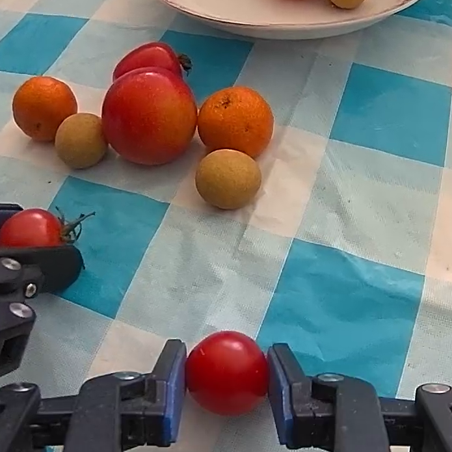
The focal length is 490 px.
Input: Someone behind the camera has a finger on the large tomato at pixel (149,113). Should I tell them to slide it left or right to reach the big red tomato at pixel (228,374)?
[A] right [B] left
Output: A
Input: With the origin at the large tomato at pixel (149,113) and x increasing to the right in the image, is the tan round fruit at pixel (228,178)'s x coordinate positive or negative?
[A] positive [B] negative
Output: A
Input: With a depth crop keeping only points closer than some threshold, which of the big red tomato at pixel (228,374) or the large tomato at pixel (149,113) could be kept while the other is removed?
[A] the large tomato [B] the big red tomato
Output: B
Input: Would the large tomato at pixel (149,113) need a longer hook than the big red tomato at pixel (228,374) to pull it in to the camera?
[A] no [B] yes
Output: B
